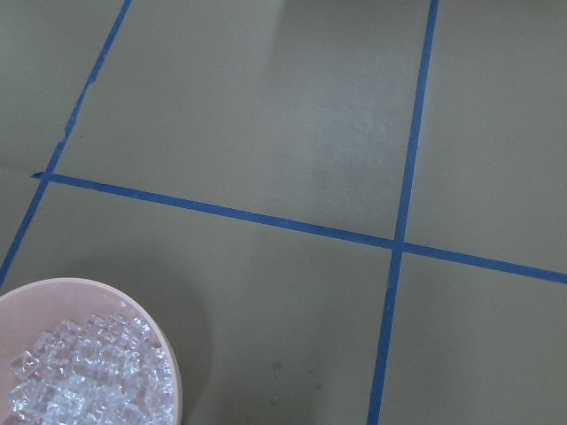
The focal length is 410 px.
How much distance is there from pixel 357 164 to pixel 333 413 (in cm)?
25.6

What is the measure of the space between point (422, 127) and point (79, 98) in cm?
41.9

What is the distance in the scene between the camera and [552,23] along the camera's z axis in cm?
51.3

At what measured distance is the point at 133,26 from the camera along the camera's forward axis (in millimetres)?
546

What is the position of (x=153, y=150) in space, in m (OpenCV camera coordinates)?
(-0.153, -0.071, 0.481)

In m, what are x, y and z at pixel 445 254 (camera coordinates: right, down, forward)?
(0.165, 0.045, 0.422)

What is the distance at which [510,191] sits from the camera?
17.39 inches

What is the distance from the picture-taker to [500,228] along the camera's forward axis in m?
0.428

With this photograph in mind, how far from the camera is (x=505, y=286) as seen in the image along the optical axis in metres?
0.408

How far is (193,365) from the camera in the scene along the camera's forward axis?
0.398 metres

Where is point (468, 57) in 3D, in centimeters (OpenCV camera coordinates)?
(22.5, -18.8, 50.2)

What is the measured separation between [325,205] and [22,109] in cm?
39.6

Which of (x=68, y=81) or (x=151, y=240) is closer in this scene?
(x=151, y=240)

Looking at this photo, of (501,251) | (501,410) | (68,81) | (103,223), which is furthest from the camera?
(68,81)

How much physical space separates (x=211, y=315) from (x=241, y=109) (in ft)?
0.798

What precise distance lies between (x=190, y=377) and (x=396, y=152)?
321mm

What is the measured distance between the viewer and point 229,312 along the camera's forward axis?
413 millimetres

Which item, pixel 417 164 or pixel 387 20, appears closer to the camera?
pixel 417 164

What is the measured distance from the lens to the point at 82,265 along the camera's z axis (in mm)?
438

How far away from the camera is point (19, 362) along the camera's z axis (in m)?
0.372

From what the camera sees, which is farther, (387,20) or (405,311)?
(387,20)

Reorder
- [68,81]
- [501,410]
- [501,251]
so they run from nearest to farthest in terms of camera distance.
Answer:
[501,410] → [501,251] → [68,81]

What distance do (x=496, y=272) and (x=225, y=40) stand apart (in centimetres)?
42.2
